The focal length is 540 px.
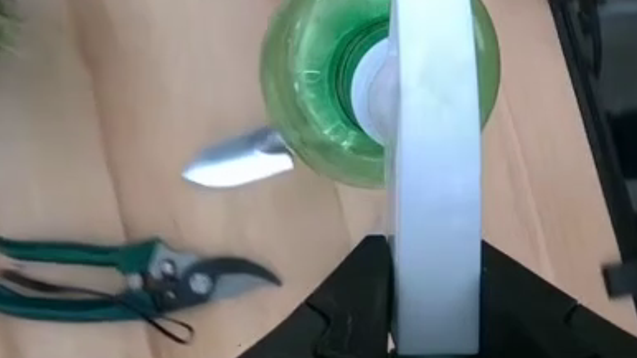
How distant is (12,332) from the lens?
339 millimetres

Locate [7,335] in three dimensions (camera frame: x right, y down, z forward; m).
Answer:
(-0.184, 0.093, 0.339)

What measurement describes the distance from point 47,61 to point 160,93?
0.072 m

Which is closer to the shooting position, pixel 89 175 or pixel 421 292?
pixel 421 292

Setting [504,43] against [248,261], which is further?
[504,43]

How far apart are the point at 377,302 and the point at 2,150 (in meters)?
0.343

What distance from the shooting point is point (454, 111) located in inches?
3.47

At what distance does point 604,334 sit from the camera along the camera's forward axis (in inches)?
2.44

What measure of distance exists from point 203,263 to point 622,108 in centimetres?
129.7

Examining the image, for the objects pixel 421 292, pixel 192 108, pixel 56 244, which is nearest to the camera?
pixel 421 292

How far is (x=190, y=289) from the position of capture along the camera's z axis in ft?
1.123

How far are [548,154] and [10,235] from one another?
0.365 meters

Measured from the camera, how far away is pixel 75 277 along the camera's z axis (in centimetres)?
34.2

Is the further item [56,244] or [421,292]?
[56,244]

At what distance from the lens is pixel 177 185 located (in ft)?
1.174

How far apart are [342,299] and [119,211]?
11.96 inches

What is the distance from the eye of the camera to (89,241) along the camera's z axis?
1.145 feet

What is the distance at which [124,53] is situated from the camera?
1.195ft

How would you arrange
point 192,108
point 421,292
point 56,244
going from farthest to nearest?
1. point 192,108
2. point 56,244
3. point 421,292

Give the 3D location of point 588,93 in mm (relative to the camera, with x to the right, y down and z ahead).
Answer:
(210, -67, 393)

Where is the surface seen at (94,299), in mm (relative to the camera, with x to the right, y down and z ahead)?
(-133, 72, 337)

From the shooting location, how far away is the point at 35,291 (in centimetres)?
33.9

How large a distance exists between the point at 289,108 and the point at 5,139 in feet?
0.820
